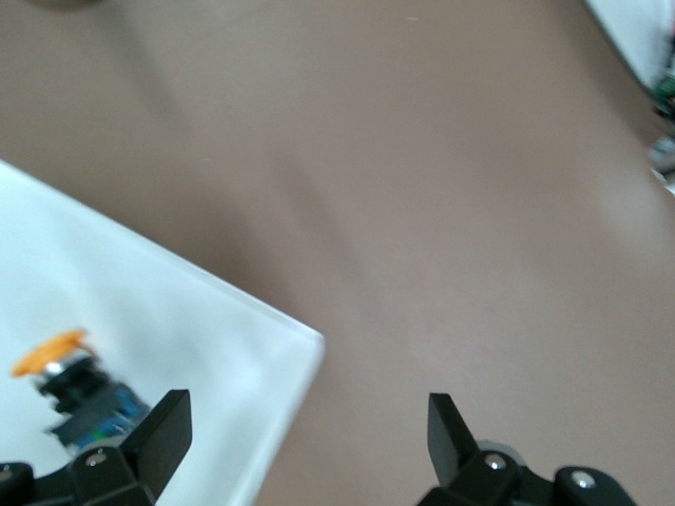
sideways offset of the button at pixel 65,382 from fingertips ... 0.14 m to the left
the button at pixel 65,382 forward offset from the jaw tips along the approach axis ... 0.06 m
